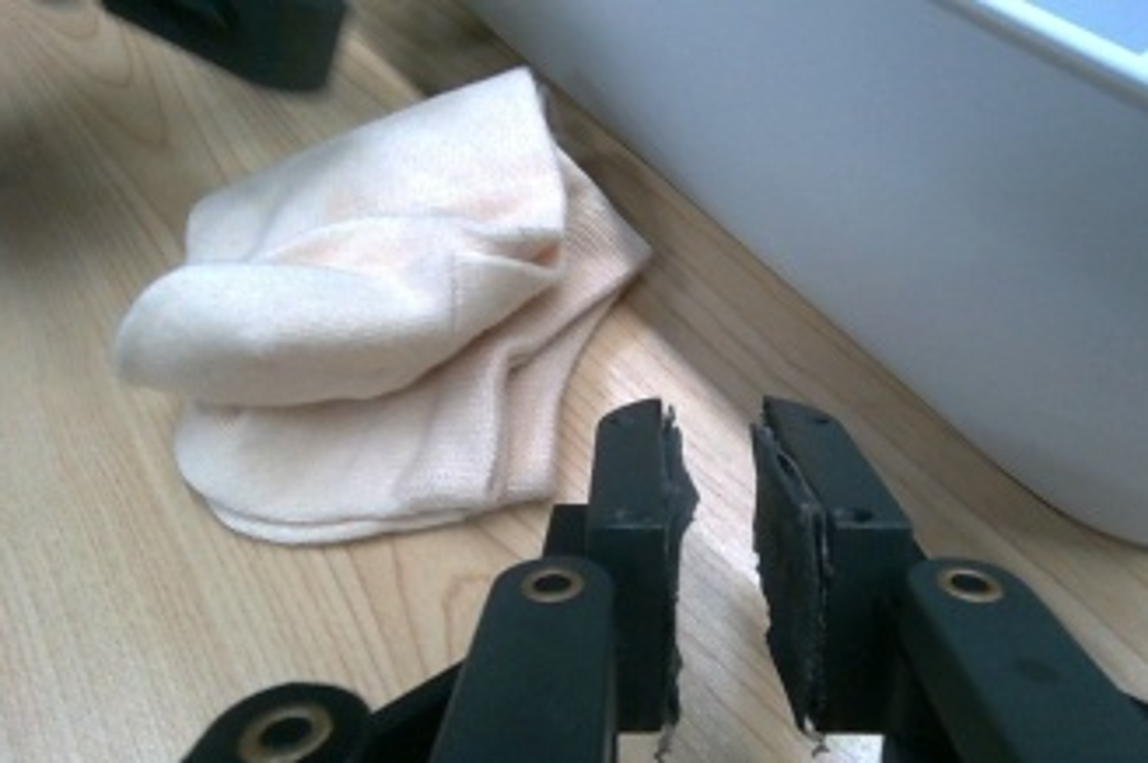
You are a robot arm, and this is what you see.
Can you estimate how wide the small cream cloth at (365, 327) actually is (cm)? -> 10.3 centimetres
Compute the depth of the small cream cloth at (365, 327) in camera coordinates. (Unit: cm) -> 13.1 centimetres
